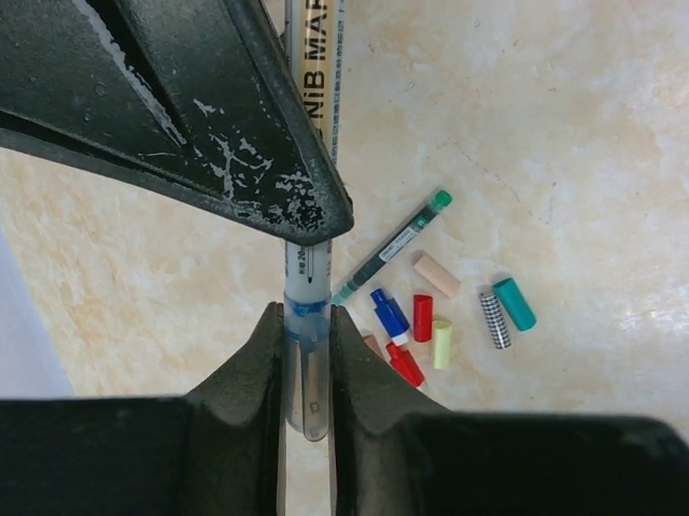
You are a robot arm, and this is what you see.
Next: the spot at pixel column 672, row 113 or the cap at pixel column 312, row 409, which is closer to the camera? The cap at pixel column 312, row 409 is the nearer one.
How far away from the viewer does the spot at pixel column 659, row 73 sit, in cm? Close to 22.4 centimetres.
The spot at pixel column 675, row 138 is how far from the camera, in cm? It's 22.9 centimetres away.
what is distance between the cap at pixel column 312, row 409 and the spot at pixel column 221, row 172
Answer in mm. Estimated: 66 millimetres.
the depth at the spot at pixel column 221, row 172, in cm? Maybe 8.9 centimetres.
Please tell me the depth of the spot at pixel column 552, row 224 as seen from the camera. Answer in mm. Estimated at 264 millimetres.
